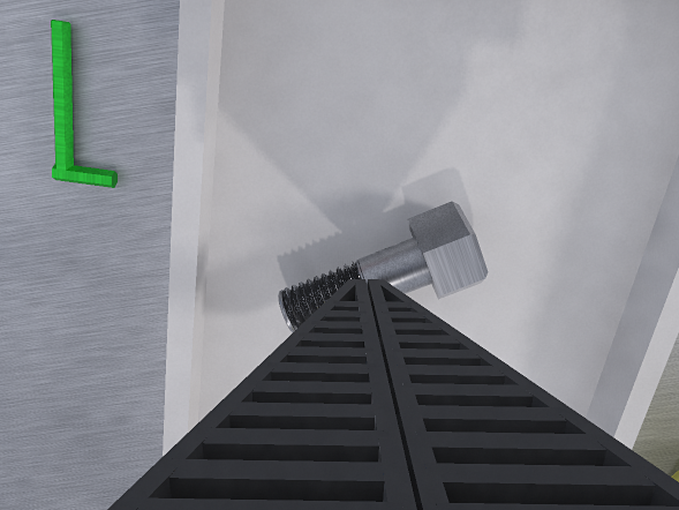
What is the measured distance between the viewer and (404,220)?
0.170m

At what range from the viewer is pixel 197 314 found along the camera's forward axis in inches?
6.52

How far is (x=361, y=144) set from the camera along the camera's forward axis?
0.529ft

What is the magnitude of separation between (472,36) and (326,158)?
0.181 ft

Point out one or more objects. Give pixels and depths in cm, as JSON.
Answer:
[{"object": "tray", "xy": [425, 126], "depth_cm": 16.0}, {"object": "hex key", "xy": [65, 115], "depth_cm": 15.4}, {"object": "bolt", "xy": [402, 264], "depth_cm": 15.4}]

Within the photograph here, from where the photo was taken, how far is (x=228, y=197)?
0.165 m

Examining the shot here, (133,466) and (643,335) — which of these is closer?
(643,335)

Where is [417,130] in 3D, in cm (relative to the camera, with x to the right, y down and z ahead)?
(2.4, -3.8, 16.0)

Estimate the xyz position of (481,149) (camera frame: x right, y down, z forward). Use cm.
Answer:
(4.4, -3.3, 16.3)

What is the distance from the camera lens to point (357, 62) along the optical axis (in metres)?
0.153

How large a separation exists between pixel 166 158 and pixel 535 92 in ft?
0.380

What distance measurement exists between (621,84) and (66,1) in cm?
16.5

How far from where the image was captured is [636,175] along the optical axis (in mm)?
167

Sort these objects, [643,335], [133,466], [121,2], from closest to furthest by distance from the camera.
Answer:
1. [121,2]
2. [643,335]
3. [133,466]

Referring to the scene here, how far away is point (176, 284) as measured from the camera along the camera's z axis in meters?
0.156

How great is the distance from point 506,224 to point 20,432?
19.4 cm

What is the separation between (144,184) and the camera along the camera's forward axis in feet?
0.545

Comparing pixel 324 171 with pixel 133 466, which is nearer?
pixel 324 171
